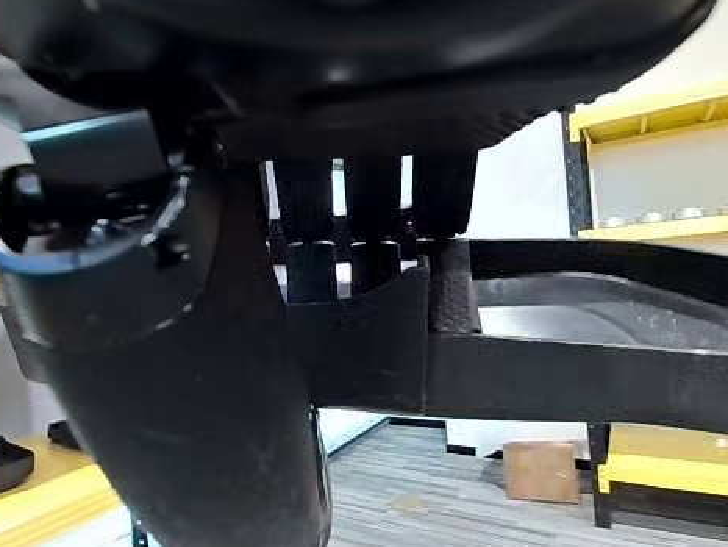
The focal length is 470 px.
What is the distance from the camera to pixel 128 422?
63mm

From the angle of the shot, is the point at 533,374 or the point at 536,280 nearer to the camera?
the point at 533,374

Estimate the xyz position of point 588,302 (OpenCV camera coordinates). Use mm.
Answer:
(81, 10, 177)

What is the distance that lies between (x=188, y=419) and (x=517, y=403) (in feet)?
0.20

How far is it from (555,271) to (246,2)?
0.17 m

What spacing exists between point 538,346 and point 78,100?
84 millimetres

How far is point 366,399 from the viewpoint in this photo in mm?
89

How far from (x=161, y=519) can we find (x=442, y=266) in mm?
71

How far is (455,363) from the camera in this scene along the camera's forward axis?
3.58 inches

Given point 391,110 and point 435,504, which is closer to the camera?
point 391,110

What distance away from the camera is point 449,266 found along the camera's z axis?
0.10m

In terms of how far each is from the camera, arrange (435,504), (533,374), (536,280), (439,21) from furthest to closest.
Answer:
1. (435,504)
2. (536,280)
3. (533,374)
4. (439,21)

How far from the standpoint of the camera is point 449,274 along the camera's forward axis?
102 mm

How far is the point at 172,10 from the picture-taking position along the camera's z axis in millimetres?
43

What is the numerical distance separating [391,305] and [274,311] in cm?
2.5

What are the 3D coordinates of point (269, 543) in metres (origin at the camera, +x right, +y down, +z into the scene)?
(-0.017, 0.047, 0.081)

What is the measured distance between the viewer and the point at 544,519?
156.8cm

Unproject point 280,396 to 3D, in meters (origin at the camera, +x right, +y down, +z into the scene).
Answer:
(-0.013, 0.019, 0.071)

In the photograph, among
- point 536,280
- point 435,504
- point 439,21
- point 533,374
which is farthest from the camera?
point 435,504

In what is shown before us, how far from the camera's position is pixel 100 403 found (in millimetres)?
61

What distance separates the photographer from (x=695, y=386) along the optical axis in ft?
0.31

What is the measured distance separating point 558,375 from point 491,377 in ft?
0.04

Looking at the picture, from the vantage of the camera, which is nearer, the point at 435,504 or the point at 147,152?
the point at 147,152
